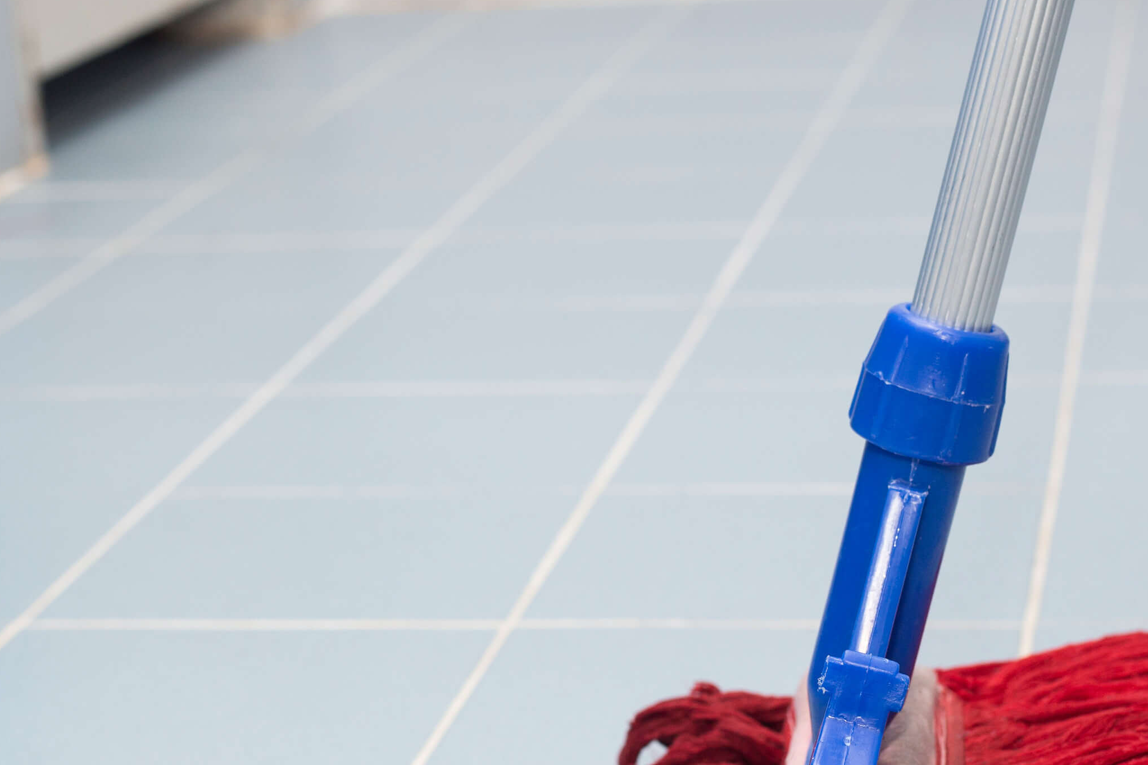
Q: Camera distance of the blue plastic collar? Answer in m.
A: 1.2 m
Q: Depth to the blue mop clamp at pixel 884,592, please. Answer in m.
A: 1.2 m
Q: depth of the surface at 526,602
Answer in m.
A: 1.7 m
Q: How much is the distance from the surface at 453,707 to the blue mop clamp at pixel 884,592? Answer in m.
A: 0.4 m
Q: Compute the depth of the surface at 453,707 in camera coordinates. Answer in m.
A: 1.6 m
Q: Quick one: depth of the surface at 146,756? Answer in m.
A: 1.5 m
